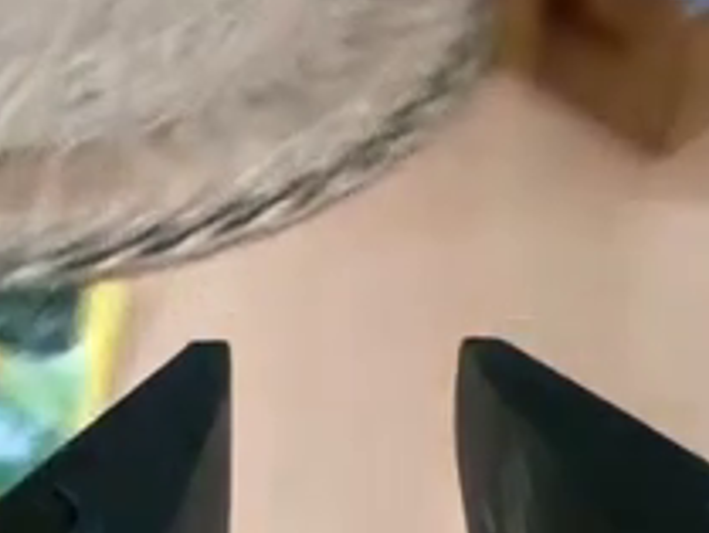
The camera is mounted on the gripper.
[INFO] measured depth of the spot at [283, 466]: 0.30 m
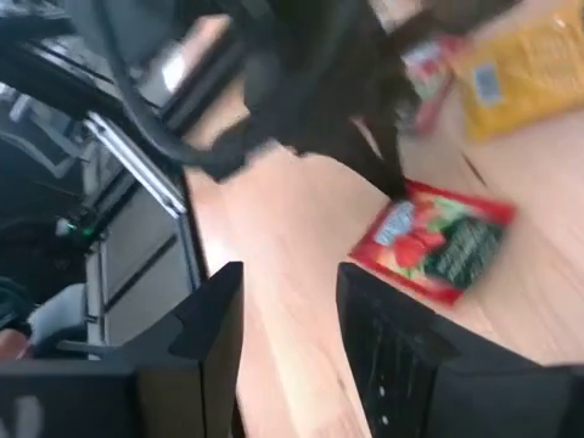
[INFO] measured depth of the spot at [394, 259]: 0.25 m
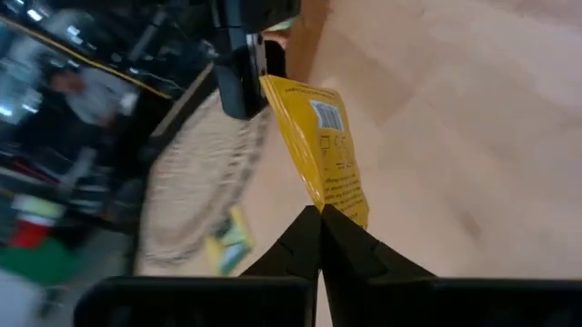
[INFO] measured depth of the spot at [35, 276]: 2.93 m
